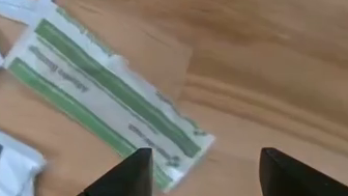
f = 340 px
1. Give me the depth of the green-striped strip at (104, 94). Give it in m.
About 0.141 metres
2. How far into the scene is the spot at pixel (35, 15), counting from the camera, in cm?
About 13.8 centimetres
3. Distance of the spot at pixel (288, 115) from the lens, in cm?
About 13.6 centimetres
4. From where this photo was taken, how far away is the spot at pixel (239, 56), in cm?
About 13.3 centimetres
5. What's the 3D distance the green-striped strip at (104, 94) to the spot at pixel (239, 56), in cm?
About 5.8 centimetres
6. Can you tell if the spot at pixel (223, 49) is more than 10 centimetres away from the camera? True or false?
True
